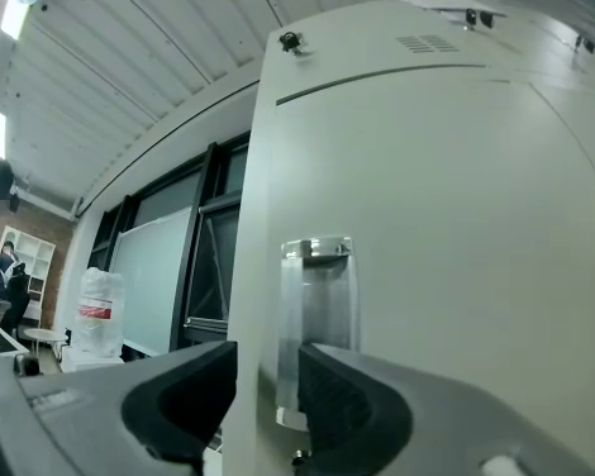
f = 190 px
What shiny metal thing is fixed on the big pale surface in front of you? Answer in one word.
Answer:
Handle
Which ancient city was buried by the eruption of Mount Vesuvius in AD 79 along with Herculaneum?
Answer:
Pompeii
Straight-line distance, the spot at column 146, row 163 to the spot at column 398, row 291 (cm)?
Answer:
About 244.9 centimetres
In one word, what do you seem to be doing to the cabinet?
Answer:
Opening
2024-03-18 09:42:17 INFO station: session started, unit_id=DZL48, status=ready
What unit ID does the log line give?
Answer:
The unit ID is DZL48.
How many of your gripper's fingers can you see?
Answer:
I can see two gripper fingers.
